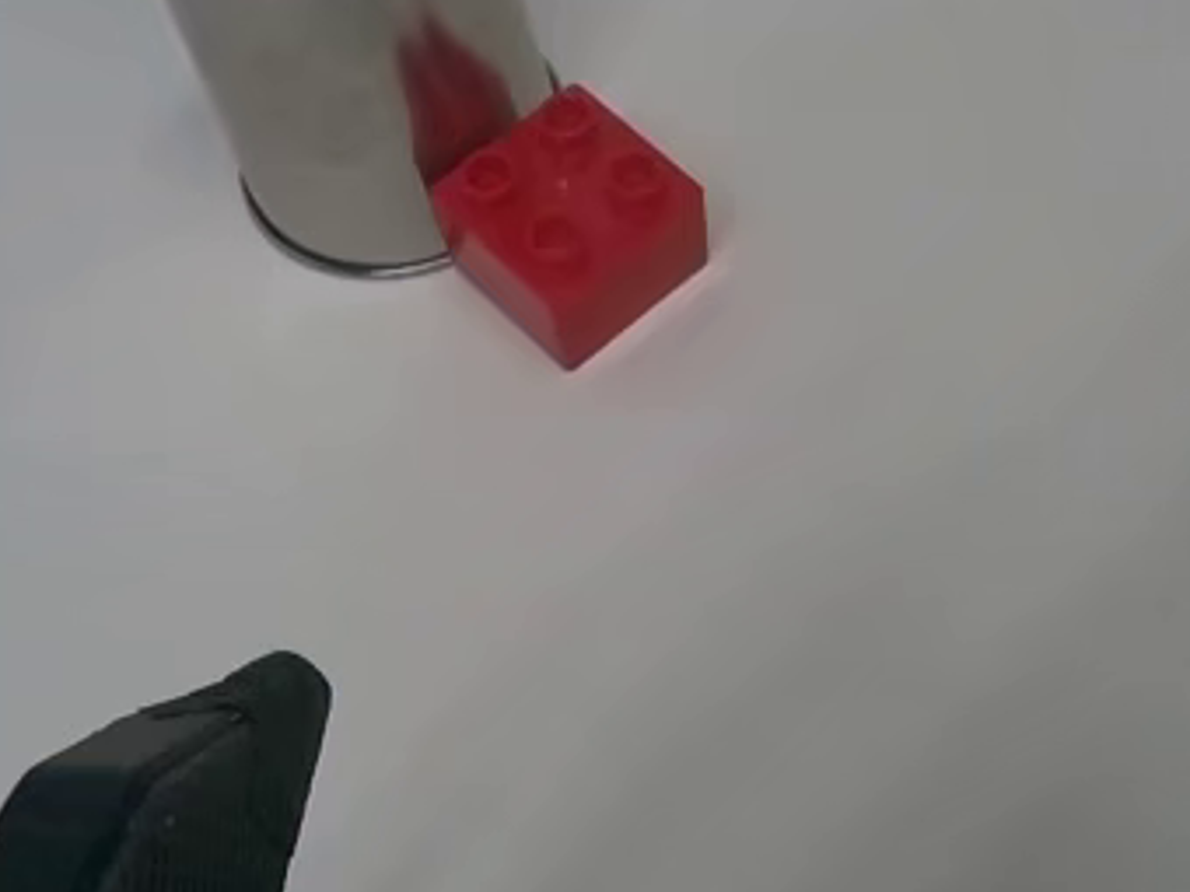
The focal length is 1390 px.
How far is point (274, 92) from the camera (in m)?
0.210
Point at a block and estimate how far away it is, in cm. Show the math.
Position in the image: (568, 222)
Opposite edges: (504, 130), (648, 311)
Apparent span = sqrt((648 - 504)**2 + (311 - 130)**2) = 231 px
Real span ~ 3.8 cm
Depth = focal length * real span / apparent span = 1390 * 3.8 / 231 = 22.9 cm
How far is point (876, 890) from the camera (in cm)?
18.2
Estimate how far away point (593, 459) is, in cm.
21.9
